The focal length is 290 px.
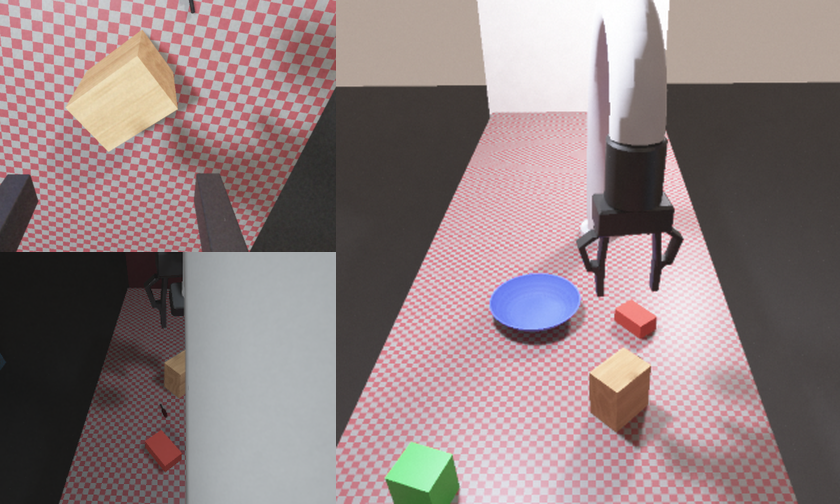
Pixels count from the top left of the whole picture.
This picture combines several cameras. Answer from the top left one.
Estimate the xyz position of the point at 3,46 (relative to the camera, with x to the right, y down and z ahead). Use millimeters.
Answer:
(-163, -79, 283)

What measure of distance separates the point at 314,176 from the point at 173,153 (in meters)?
1.26

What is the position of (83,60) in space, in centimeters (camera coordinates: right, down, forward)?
(-8.5, -6.6, 29.3)

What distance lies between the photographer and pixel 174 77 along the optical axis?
0.31 metres

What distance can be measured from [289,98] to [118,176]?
22.1 centimetres

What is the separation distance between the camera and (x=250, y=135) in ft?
1.14

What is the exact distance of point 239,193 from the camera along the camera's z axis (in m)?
0.39

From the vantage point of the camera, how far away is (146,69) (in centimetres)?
21.5

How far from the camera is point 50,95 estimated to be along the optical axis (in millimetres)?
312

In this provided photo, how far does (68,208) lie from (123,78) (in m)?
0.26

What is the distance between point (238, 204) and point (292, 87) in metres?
0.17

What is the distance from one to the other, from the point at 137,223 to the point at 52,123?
18.9 cm

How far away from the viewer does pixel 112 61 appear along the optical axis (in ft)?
0.83

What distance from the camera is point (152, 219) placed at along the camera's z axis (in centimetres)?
41.4

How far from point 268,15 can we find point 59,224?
1.235ft

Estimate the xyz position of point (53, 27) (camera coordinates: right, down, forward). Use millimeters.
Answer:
(-110, -94, 276)

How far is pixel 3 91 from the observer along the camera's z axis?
0.31m

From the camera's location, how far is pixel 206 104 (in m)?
0.32
